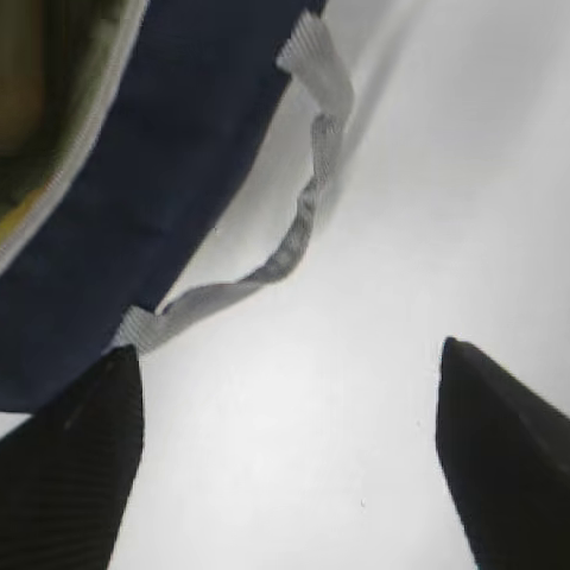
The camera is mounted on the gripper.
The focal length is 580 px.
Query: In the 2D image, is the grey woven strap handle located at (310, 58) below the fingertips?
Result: no
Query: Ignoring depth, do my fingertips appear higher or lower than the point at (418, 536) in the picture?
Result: higher
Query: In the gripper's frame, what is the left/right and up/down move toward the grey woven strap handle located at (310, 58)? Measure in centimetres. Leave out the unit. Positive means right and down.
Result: (1.0, -5.4)
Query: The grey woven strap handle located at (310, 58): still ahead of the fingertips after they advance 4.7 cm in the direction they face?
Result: yes
